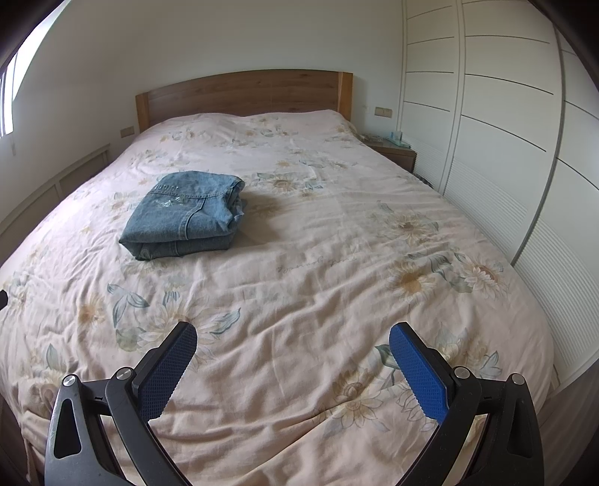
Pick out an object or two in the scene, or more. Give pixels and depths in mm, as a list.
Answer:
- bedside table (393, 151): 1526 mm

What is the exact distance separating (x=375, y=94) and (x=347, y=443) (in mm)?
2023

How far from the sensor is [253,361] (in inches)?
9.81

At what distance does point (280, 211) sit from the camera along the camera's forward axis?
51.5cm

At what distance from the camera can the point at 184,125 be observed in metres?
1.212

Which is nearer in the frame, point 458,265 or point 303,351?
point 303,351

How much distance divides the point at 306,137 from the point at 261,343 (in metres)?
1.193

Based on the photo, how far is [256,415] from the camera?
0.657ft

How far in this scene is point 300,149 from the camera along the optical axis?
3.117 ft

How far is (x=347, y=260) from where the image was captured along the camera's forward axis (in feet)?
1.270

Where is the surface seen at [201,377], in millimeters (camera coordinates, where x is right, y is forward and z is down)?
(-109, 225, 141)

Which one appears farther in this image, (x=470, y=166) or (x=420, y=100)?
(x=420, y=100)

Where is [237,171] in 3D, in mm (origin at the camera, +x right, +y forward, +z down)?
(-195, 731, -289)

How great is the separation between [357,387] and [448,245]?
0.376 m

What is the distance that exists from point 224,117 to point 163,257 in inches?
53.10

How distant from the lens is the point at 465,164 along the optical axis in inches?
39.60

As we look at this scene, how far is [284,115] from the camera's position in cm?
134.1

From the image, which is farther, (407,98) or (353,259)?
(407,98)
